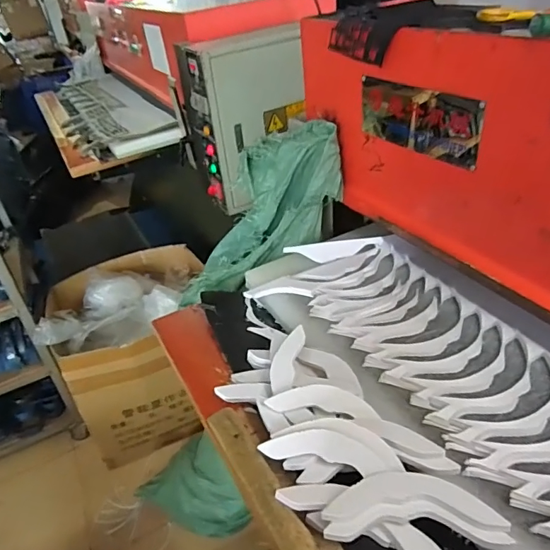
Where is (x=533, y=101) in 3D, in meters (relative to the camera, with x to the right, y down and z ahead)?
(0.322, -0.216, 0.600)

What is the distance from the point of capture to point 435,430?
1.991ft

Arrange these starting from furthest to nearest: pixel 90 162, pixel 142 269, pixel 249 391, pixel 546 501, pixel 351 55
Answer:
pixel 142 269 > pixel 90 162 > pixel 351 55 > pixel 249 391 > pixel 546 501

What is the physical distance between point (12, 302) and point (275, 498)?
135.7cm

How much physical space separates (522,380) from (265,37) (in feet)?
3.75

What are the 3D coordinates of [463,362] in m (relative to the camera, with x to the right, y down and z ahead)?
(0.284, 0.132, 0.709)

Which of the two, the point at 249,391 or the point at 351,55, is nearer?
the point at 249,391

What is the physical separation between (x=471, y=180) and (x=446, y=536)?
1.673ft

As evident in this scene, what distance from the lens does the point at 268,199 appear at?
3.496ft

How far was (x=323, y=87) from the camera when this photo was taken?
98.3cm

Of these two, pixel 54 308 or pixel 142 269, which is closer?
pixel 54 308

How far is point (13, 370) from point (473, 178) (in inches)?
66.45

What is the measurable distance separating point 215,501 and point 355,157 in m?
1.18

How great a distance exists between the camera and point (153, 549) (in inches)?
59.67

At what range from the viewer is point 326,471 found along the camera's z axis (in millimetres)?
572

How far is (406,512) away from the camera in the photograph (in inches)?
20.42

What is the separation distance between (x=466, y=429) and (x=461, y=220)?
38.3cm

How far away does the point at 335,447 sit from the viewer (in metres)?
0.58

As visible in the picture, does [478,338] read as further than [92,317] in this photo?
No

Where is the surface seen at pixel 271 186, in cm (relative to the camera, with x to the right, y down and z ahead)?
(-0.8, -19.7, 105.4)

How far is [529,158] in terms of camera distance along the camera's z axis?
0.63 metres

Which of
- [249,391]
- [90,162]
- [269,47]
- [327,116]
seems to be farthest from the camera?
[90,162]

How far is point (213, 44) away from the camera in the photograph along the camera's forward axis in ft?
4.47
